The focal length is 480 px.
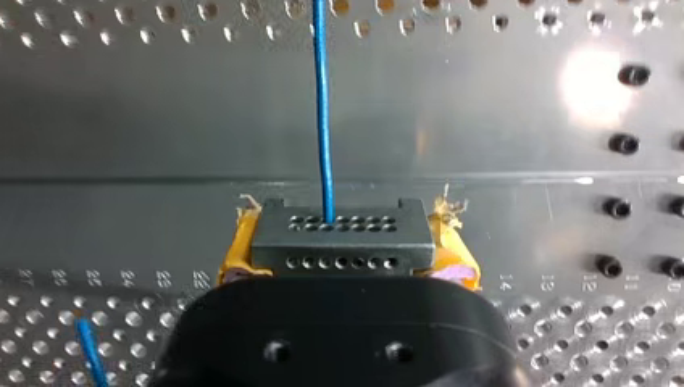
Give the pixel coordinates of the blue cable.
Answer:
(323, 104)

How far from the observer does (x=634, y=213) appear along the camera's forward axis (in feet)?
0.811

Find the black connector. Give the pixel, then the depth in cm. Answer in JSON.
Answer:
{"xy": [339, 234], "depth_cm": 11.3}

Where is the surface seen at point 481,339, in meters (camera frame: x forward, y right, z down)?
(0.078, 0.022, 0.021)

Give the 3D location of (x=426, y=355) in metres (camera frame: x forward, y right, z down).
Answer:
(0.073, 0.012, 0.022)

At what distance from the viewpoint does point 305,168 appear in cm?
25.9

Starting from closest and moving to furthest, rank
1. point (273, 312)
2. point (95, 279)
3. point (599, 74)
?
1. point (273, 312)
2. point (599, 74)
3. point (95, 279)

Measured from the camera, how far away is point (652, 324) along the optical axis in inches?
10.38

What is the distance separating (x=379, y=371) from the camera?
0.071 m

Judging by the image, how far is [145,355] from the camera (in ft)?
0.998

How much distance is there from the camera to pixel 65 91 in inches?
10.29

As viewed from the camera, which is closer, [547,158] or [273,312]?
[273,312]

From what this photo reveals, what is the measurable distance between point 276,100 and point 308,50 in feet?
0.099

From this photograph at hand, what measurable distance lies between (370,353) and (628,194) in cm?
22.2

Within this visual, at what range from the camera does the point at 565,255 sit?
0.258 meters

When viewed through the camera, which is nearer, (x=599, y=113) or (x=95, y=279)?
(x=599, y=113)

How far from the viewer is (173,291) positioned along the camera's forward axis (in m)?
0.290

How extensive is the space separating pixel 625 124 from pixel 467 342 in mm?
206

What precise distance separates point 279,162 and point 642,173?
0.183 meters
